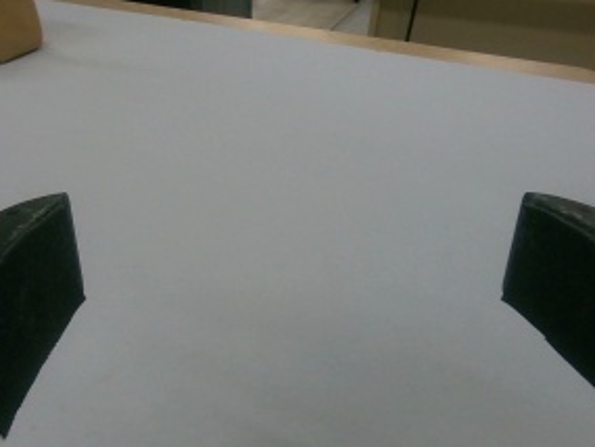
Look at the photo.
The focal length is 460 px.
lens-to-surface at x=500, y=387 distance - 0.162 m.
the surface at x=500, y=387 ↔ the surface at x=72, y=324 distance - 0.157 m.
the surface at x=197, y=374 → the surface at x=268, y=360 length - 0.026 m.
